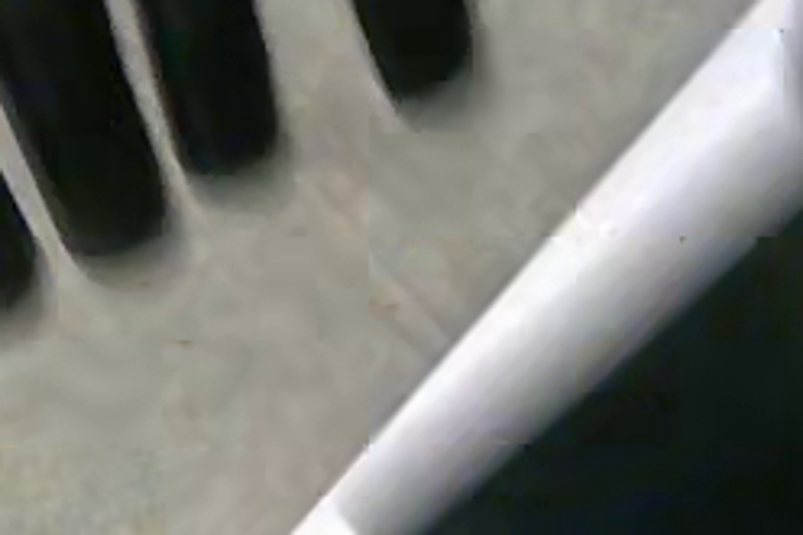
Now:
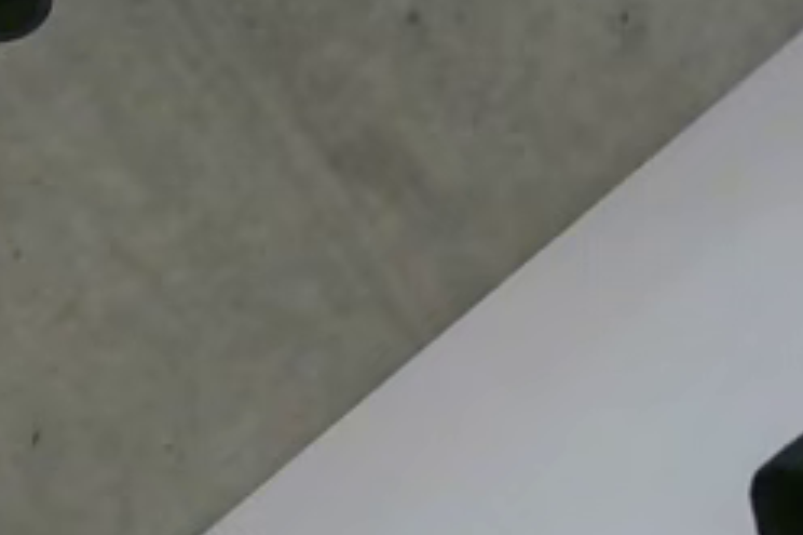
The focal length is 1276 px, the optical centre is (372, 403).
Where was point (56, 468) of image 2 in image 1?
out of view
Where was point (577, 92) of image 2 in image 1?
[587, 2]
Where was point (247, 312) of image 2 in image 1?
[201, 354]
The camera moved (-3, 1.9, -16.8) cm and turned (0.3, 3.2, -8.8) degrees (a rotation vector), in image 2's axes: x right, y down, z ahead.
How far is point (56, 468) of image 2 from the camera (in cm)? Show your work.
Match in image 1: out of view, so can't triangulate
Estimated depth ≈ 67.7 cm
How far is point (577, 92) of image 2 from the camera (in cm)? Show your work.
Match in image 1: (587, 2)
Lens distortion: small
Without the rotation = (587, 2) rotated by (-0.3, -3.2, 8.8) degrees = (572, 45)
Shift in y = 45 − 92 = -47 px
Pixels from centre = 45 − 403 = -358 px
Depth = (focal length × move down − pixels from centre × move ahead) ÷ shift = (1276 × 1.9 − (-358) × (-16.8)) ÷ (-47) = (2424.4 − 6014.4) ÷ (-47) = -3590 ÷ (-47) = 76.4 cm
